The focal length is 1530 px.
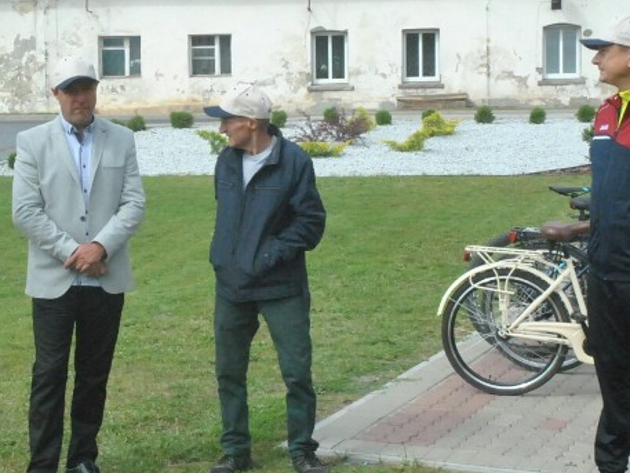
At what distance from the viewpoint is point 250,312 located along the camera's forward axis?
6980 millimetres

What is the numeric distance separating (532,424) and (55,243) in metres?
2.79

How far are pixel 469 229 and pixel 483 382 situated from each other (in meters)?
6.97

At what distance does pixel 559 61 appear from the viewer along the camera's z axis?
1545 inches

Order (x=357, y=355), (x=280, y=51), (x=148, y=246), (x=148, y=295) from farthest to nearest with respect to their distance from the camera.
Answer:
(x=280, y=51)
(x=148, y=246)
(x=148, y=295)
(x=357, y=355)

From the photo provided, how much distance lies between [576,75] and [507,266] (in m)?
31.4

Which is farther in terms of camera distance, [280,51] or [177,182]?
[280,51]

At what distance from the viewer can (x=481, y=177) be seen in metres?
20.6

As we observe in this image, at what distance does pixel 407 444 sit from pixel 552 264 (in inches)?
67.8

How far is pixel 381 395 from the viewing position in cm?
850

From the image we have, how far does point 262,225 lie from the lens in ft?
22.5

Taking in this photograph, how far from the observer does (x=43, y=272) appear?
259 inches

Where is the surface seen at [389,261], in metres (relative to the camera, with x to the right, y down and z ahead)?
(0.66, 0.22, 13.65)

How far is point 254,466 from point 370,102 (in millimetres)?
33477

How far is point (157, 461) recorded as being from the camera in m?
7.12

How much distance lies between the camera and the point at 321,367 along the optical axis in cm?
935

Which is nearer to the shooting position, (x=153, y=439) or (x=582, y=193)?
(x=153, y=439)

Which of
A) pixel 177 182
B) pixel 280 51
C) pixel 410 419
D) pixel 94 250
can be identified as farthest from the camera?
pixel 280 51

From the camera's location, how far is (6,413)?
8.14 m

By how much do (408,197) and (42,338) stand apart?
11.9 meters

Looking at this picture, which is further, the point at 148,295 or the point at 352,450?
the point at 148,295

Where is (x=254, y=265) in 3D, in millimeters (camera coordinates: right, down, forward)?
(-270, 129, 6818)

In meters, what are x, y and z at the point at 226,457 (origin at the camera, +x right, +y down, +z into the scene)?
(-0.40, 1.00, 6.91)
